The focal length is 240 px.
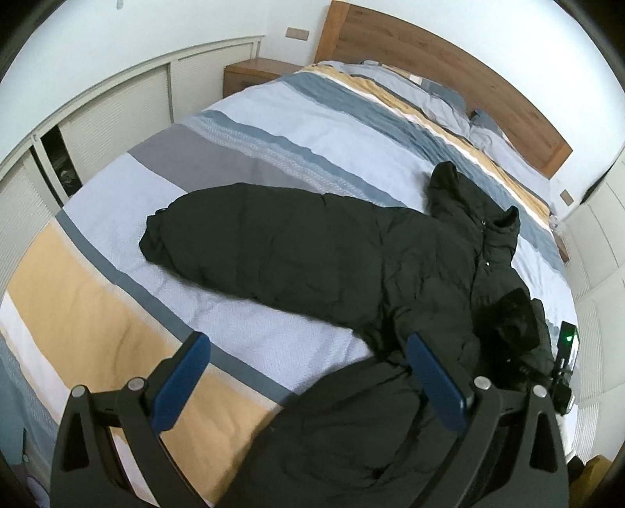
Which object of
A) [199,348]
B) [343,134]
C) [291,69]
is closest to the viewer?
[199,348]

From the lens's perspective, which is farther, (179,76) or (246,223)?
(179,76)

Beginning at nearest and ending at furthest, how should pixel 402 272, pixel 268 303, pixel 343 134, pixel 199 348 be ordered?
pixel 199 348 < pixel 268 303 < pixel 402 272 < pixel 343 134

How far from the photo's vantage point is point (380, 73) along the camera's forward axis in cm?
97.4

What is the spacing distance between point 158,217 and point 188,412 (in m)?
0.279

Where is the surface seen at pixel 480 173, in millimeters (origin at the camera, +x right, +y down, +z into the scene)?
(737, -385, 782)

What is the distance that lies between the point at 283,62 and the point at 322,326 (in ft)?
5.963

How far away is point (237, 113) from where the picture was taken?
53.4 cm

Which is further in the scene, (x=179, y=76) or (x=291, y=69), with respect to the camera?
(x=291, y=69)

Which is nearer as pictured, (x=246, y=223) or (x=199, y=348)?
(x=199, y=348)

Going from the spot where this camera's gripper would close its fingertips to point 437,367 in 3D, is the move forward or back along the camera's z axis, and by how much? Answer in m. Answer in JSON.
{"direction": "back", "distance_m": 0.054}

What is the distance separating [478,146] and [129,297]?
1.509 m

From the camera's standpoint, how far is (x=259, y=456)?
19.2 centimetres

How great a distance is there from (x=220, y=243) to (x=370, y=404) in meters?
0.270

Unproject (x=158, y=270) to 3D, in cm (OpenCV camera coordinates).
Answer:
(-21.8, 1.0, 30.0)

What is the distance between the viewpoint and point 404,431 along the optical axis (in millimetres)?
217

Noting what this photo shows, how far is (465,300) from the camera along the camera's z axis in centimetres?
38.1

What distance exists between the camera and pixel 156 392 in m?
0.059

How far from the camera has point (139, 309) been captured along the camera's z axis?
0.266 m

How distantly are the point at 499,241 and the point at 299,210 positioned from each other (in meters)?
0.484

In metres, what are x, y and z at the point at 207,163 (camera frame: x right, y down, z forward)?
(-0.204, -0.201, 0.424)

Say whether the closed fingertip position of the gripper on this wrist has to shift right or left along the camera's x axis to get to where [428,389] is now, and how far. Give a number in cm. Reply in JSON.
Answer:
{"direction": "right", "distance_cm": 5.0}

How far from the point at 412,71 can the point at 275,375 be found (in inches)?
65.62

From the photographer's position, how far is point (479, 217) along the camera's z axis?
462 millimetres

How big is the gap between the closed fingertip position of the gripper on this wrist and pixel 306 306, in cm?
17.5

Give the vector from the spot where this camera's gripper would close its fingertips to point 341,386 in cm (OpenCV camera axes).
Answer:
(3.9, 10.7, 11.9)

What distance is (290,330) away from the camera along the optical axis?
310 mm
